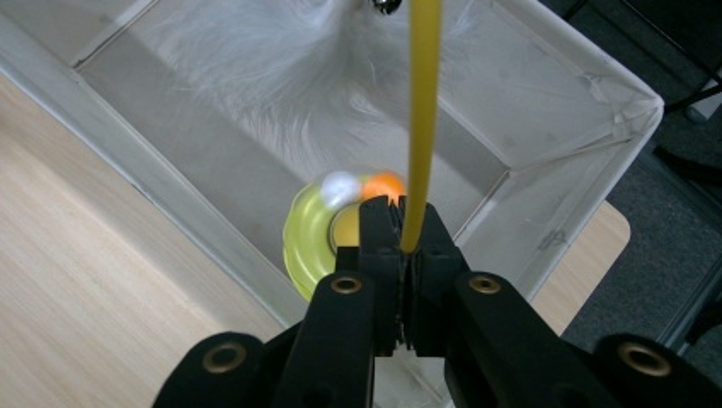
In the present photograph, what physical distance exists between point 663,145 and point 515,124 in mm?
1114

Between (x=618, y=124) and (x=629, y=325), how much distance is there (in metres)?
1.074

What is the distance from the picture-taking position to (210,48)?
0.428 metres

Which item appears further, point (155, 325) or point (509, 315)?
point (155, 325)

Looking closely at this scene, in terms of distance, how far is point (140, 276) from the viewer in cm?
39.2

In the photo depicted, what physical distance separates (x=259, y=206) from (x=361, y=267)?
0.339 m

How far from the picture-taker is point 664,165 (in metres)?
1.143

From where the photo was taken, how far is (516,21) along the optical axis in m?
0.287

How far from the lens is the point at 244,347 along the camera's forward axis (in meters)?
0.060

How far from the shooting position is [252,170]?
412 mm

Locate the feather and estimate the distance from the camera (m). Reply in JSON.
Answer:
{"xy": [290, 84], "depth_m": 0.427}

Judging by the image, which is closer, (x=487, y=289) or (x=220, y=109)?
(x=487, y=289)

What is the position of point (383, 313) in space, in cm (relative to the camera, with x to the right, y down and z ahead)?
(0.5, 2.5, 8.5)

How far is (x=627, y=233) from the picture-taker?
0.438 m

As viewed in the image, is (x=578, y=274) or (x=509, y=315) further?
(x=578, y=274)

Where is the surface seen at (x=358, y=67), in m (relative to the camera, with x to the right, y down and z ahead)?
(-0.002, -0.161, 0.436)

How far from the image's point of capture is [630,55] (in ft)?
3.895

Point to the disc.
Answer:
[329,237]

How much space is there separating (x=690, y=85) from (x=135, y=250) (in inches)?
62.49

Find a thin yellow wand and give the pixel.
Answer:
[424, 119]
